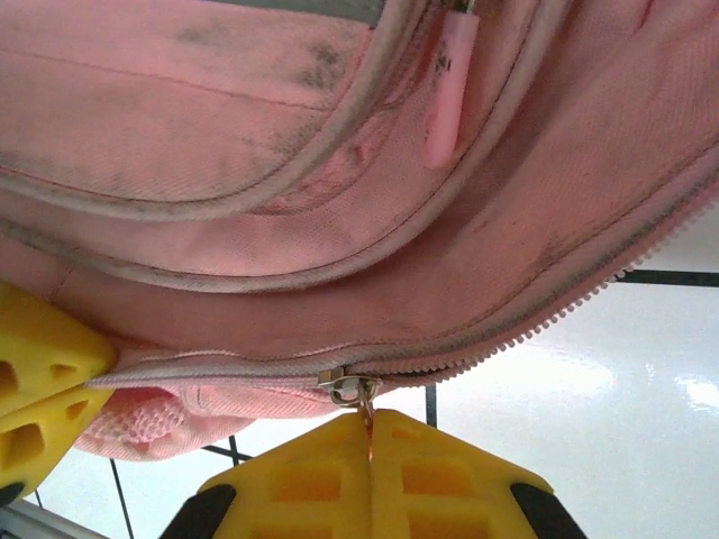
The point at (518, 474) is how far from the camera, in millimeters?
Depth: 65 millimeters.
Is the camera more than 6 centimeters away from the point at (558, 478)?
Yes.
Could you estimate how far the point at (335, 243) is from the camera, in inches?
I'd estimate 4.3 inches.
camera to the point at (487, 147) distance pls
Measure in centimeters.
9.5 centimeters or so.
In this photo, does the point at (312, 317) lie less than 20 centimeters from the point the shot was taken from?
Yes.
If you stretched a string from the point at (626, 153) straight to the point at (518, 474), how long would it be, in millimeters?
Best guess: 61 millimeters.
